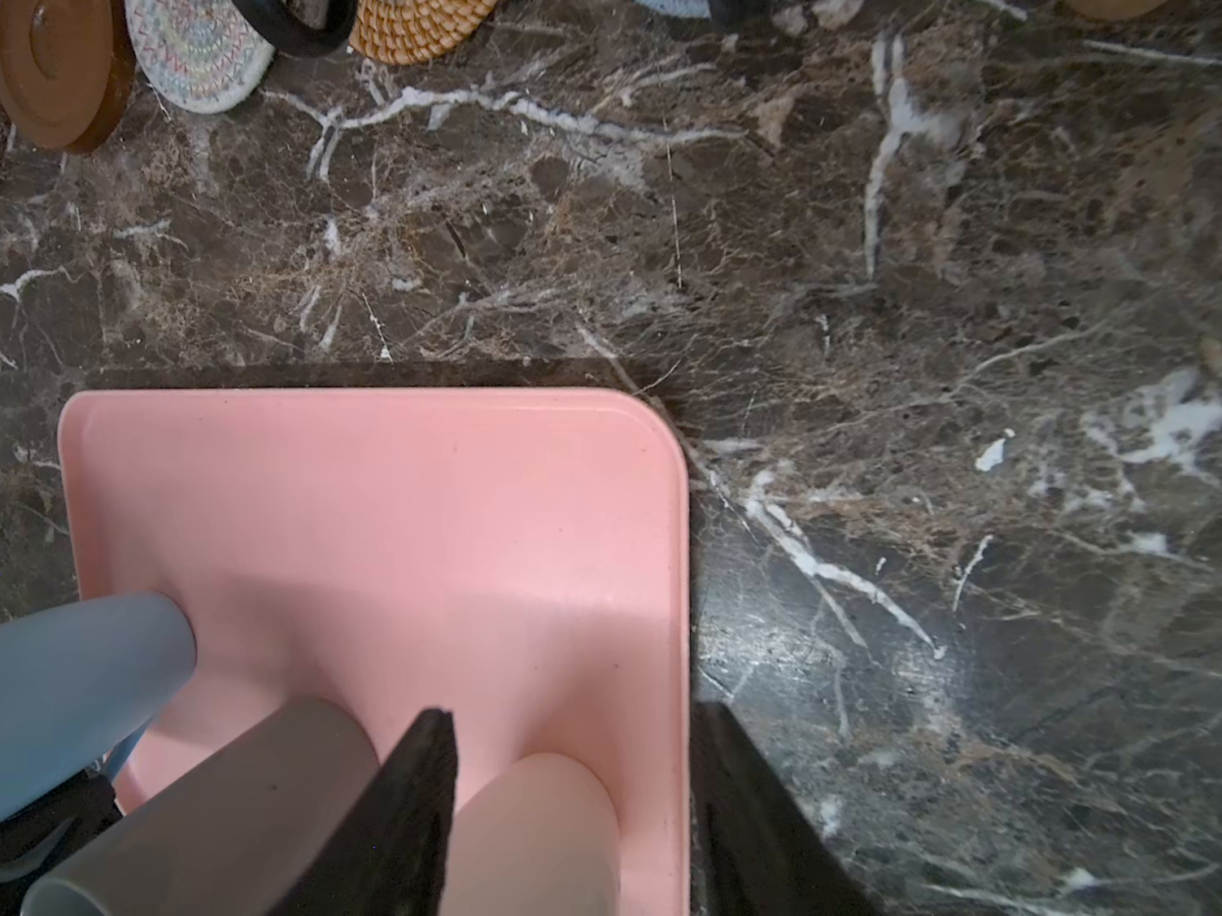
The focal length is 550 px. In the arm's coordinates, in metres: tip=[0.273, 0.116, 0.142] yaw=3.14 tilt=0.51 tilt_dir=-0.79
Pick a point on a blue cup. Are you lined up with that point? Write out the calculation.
Blue cup: pixel (13, 704)
Where the gripper would land: (686, 532)
Gap right in the image ≈ -0.281 m
Gap up in the image ≈ -0.080 m
Image right, in the arm's axes = (cos(yaw), sin(yaw)) = (cos(3.14), sin(3.14)) = (-1.000, 0.002)
Image up, in the arm's axes = (-sin(yaw), cos(yaw)) = (-0.002, -1.000)
Move = gap right × image right + gap up × image up = -0.281 × (-1.000, 0.002) + (-0.080) × (-0.002, -1.000) = (0.281, 0.079) m
New position = tip + move = (0.273, 0.116) + (0.281, 0.079) = (0.554, 0.195) m
Distance to move = √(0.281² + 0.079²) = 0.292 m
Lined up (within 0.02 m)? 0.292 ≥ 0.02, so no
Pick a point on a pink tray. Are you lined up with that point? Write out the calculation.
Pink tray: pixel (403, 551)
Where the gripper would land: (686, 532)
Gap right in the image ≈ -0.137 m
Gap up in the image ≈ -0.026 m
Image right, in the arm's axes = (cos(yaw), sin(yaw)) = (cos(3.14), sin(3.14)) = (-1.000, 0.002)
Image up, in the arm's axes = (-sin(yaw), cos(yaw)) = (-0.002, -1.000)
Move = gap right × image right + gap up × image up = -0.137 × (-1.000, 0.002) + (-0.026) × (-0.002, -1.000) = (0.137, 0.026) m
New position = tip + move = (0.273, 0.116) + (0.137, 0.026) = (0.410, 0.142) m
Distance to move = √(0.137² + 0.026²) = 0.139 m
Lined up (within 0.02 m)? 0.139 ≥ 0.02, so no
